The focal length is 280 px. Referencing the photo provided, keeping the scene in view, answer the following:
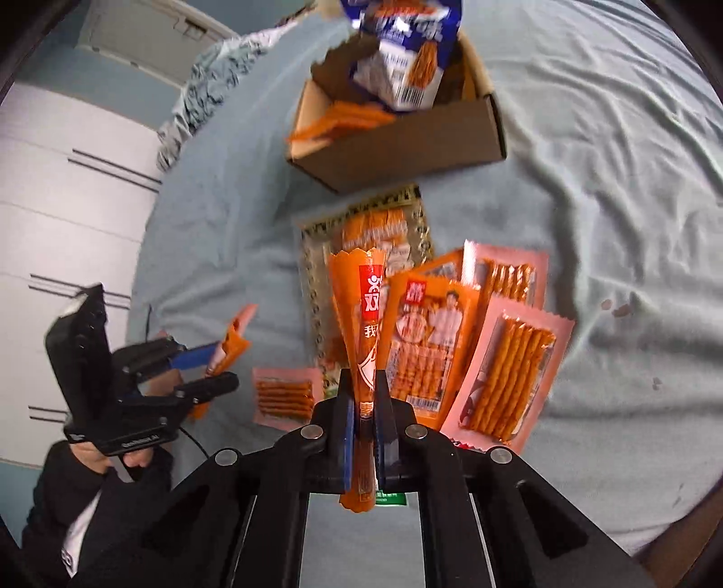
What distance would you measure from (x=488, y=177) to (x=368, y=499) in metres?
0.213

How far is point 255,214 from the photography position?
344 millimetres

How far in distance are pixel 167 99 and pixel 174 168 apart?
4.585ft

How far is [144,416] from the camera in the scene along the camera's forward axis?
0.536ft

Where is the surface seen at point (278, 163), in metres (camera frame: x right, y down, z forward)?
(-0.111, -0.193, 0.338)

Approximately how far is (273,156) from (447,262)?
0.996 feet

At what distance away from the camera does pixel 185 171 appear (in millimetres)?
658

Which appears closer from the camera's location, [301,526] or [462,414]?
[301,526]

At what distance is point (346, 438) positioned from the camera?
0.078m

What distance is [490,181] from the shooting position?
18.0 centimetres

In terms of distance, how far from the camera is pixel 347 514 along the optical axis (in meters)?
0.204

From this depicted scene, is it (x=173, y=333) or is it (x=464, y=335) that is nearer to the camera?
(x=464, y=335)

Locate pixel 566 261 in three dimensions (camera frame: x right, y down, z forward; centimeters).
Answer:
(12.7, -2.9, 14.4)

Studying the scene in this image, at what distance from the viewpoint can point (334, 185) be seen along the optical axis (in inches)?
8.99

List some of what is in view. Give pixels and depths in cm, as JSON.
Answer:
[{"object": "orange snack pack", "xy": [362, 326], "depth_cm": 9.7}, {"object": "large gold-edged pack", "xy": [366, 226], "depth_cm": 22.5}]

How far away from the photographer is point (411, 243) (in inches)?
8.17

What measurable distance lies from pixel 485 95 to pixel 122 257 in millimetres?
1724

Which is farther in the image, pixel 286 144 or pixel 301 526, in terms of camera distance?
pixel 286 144
